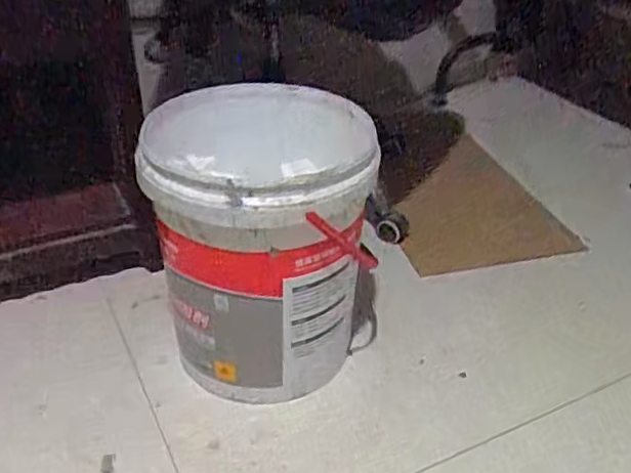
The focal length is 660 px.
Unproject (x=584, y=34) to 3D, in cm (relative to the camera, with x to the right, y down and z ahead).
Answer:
(71.3, -53.6, 175.3)

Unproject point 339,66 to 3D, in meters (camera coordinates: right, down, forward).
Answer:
(0.049, -0.346, 1.341)

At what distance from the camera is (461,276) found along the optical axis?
1.220 metres

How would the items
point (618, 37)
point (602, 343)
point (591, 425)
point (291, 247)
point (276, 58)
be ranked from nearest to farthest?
1. point (291, 247)
2. point (591, 425)
3. point (602, 343)
4. point (276, 58)
5. point (618, 37)

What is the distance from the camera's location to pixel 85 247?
1116mm

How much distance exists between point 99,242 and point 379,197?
508 millimetres

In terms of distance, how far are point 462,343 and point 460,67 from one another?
97.0cm

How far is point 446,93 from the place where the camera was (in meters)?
1.839

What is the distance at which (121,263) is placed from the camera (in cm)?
114.4

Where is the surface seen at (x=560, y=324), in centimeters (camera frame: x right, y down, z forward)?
(41.5, 14.8, 111.8)

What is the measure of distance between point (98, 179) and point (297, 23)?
1.542ft

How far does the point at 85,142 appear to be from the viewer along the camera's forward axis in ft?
3.069

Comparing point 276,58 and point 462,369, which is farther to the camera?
point 276,58

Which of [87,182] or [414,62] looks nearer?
[87,182]

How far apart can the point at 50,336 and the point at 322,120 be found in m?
0.588

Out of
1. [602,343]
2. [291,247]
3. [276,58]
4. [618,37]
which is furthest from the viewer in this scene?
[618,37]

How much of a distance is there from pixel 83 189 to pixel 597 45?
4.647 ft

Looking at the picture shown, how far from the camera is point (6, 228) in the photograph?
107.5 cm

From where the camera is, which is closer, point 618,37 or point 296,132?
point 296,132

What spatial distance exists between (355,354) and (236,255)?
1.079 ft

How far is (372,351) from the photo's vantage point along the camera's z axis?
104.3 centimetres

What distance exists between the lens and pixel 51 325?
1.136 m

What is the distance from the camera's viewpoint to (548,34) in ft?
5.834
